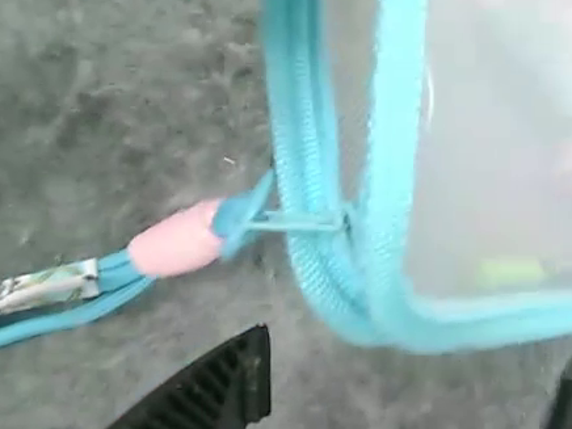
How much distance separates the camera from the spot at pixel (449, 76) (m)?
Roughly 0.22m
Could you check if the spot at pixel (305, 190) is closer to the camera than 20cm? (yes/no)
Yes
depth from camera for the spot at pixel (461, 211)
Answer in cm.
Roughly 22cm
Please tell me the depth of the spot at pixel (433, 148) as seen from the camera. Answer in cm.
Roughly 22cm
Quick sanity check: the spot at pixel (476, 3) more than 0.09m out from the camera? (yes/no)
Yes
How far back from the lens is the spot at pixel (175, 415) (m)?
Roughly 0.10m
